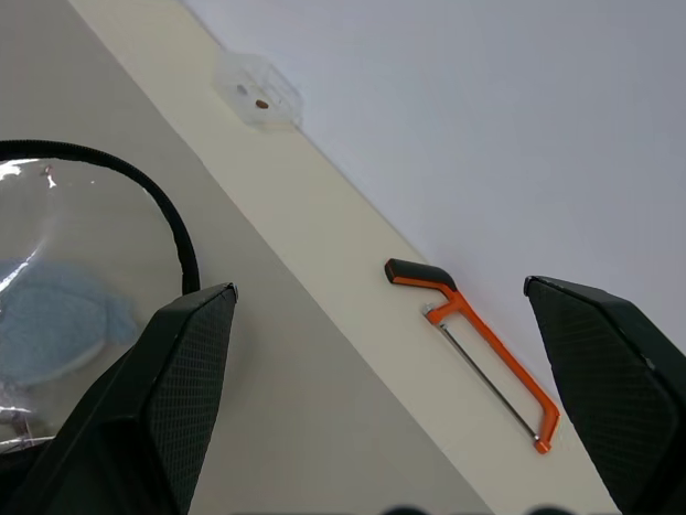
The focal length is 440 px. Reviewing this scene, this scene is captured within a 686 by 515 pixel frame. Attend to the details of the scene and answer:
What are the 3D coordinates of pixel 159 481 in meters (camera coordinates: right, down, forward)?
(-0.028, 0.034, 0.065)

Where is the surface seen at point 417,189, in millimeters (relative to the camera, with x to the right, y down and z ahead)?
(99, -92, 585)

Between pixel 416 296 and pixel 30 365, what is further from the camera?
pixel 416 296

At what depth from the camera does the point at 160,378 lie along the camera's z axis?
0.210 feet

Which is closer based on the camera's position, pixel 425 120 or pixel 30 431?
pixel 30 431

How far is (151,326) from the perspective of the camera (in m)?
0.07

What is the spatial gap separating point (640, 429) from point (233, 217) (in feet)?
1.40

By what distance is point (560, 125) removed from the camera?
1.557 feet

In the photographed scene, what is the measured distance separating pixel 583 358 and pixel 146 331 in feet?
0.26

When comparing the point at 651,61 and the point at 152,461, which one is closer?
the point at 152,461

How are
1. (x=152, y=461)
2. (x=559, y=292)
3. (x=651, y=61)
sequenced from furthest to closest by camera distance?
(x=651, y=61), (x=559, y=292), (x=152, y=461)

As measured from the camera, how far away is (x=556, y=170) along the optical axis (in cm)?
48.6

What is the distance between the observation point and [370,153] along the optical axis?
2.016 feet

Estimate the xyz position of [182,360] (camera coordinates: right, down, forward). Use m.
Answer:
(-0.027, 0.017, 0.072)

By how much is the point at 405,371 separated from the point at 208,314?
0.37 meters

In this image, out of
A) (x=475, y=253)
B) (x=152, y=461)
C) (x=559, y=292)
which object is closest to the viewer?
(x=152, y=461)

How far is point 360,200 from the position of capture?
623 millimetres

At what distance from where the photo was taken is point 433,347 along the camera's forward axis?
484 mm

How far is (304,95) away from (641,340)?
0.65 m

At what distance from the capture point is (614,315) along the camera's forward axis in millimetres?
75

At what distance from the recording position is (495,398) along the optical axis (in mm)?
480

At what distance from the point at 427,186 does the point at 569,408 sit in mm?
508

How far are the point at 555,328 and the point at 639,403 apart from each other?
28 millimetres
